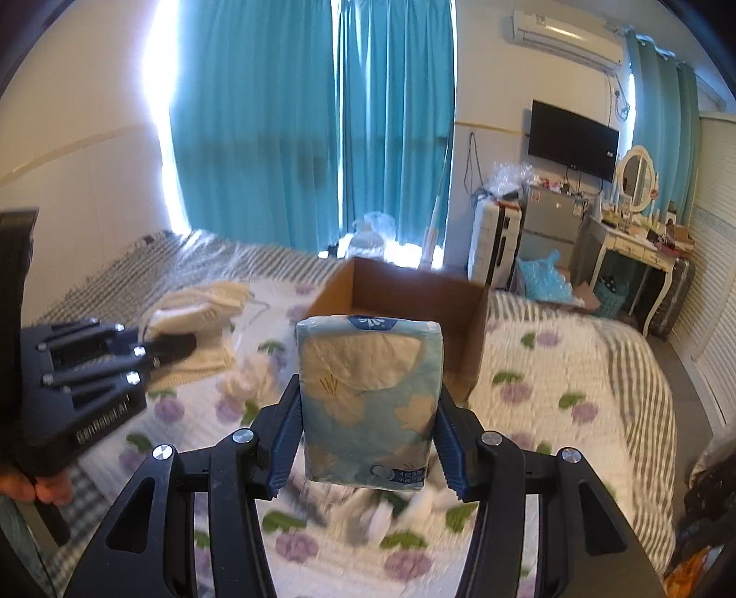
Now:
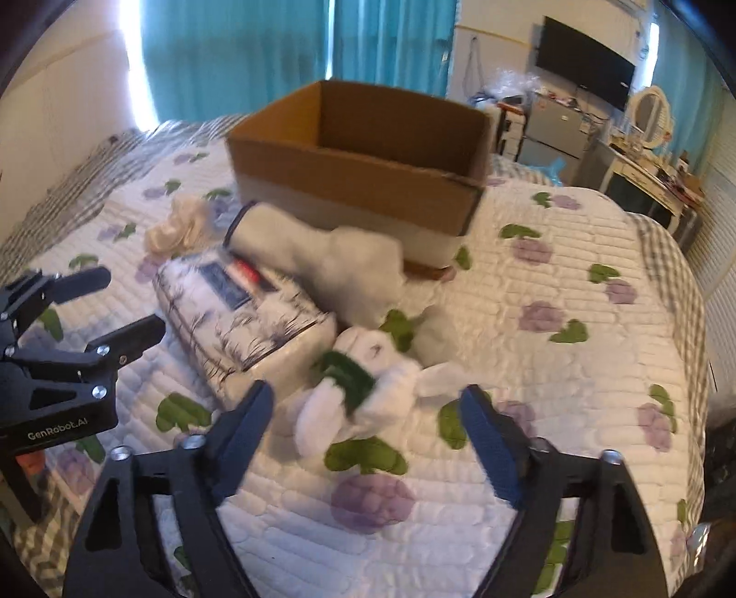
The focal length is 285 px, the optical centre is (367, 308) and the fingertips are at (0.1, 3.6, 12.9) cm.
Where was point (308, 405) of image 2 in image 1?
[374, 516]
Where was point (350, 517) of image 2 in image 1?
[395, 574]
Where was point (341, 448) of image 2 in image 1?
[390, 537]
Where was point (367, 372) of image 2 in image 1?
[405, 496]
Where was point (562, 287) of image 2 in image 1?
[537, 417]
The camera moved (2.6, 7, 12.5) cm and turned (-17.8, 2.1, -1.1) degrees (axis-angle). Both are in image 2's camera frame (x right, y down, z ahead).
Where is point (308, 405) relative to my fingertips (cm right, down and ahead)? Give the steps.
Same point in image 1: (374, 516)
Lens distortion: too large to triangulate
Depth by eye: about 13.8 cm
Right of the camera: about -3.0 cm
Down from the camera: about 4.9 cm
From the fingertips = (right, down, depth) - fingertips = (-3.0, 4.9, 13.8) - (0.1, 3.6, 12.9) = (-3.1, 1.3, 0.9) cm
Is that point where the fingertips would close? maybe
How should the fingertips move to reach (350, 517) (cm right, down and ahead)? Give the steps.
Same point in image 1: (395, 574)
Lens distortion: too large to triangulate
Depth by eye: about 13.3 cm
Right of the camera: about -0.9 cm
Down from the camera: about 12.2 cm
From the fingertips = (right, down, depth) - fingertips = (-0.9, 12.2, 13.3) - (0.1, 3.6, 12.9) = (-1.0, 8.6, 0.4) cm
Is that point where the fingertips would close? no
